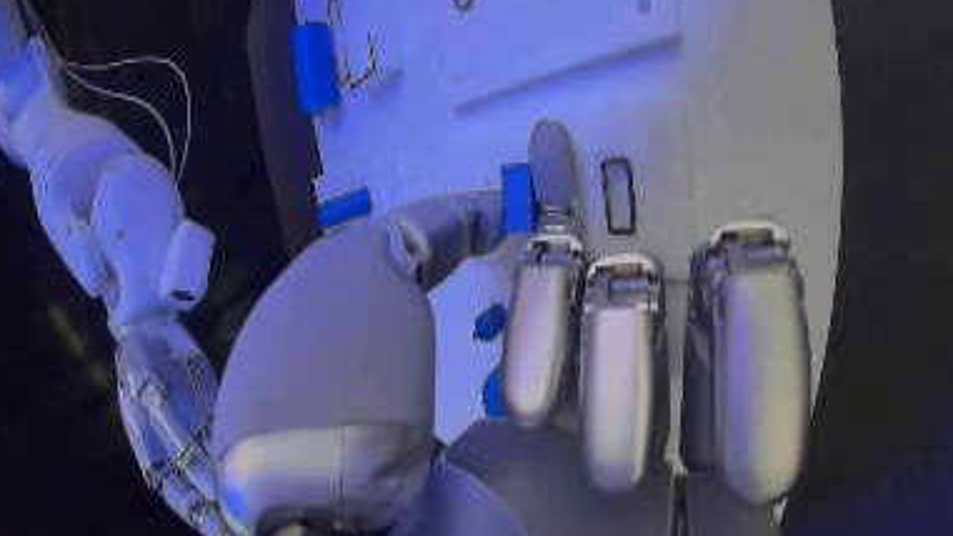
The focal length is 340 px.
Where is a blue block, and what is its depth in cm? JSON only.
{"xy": [311, 38], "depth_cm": 23.3}
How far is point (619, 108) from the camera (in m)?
0.115
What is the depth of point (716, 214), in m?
0.101
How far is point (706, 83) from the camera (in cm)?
9.4
